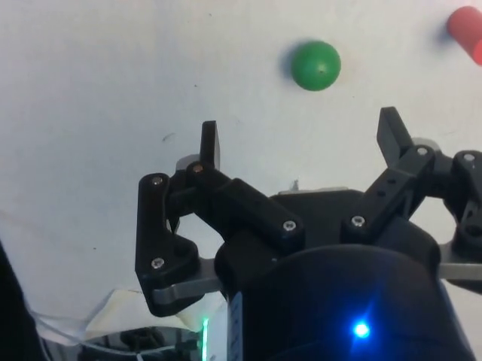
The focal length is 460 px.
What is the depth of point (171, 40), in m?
0.422
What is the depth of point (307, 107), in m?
0.469
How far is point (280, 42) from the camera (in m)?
0.423
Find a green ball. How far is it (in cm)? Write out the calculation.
Pixel: (315, 63)
Endpoints: (291, 66), (340, 66)
Span in pixels = 340 - 291 = 49 px
Real span ≈ 4.3 cm
Depth = focal length * real span / span in pixels = 460 * 4.3 / 49 = 40.4 cm
